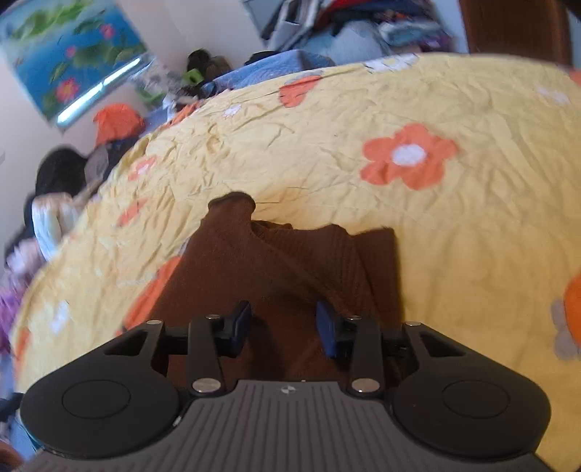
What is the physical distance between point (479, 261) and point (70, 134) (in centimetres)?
260.7

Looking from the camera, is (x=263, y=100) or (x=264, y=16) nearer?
(x=263, y=100)

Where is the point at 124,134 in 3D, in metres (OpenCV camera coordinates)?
(-0.934, -0.629, 1.241)

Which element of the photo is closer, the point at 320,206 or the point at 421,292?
the point at 421,292

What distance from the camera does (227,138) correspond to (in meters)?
0.431

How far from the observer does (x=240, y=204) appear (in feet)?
0.677

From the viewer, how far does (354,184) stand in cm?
23.8

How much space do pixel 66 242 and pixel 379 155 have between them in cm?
74.8

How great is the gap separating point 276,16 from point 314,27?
1.386 ft

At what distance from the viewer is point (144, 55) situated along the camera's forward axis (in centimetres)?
189.3

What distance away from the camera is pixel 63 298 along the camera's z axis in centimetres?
35.1

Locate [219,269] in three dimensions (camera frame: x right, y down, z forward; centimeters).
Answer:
(-4.3, 1.5, 16.5)

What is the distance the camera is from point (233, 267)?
0.164 meters

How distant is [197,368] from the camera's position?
0.063 m

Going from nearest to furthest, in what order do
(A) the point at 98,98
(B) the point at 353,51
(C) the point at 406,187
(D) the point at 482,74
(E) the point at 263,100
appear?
(C) the point at 406,187, (D) the point at 482,74, (E) the point at 263,100, (B) the point at 353,51, (A) the point at 98,98

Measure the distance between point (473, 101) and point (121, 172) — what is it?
77.8cm

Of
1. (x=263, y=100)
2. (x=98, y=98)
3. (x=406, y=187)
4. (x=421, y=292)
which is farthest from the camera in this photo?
(x=98, y=98)

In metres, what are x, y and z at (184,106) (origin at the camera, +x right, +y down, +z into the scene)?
(-0.365, -0.484, 0.807)

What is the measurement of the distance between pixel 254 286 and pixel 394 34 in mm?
1840

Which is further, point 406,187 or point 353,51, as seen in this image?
point 353,51

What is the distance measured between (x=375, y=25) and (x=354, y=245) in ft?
6.015

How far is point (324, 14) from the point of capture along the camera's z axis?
1.200 m

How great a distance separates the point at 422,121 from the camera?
0.254 m
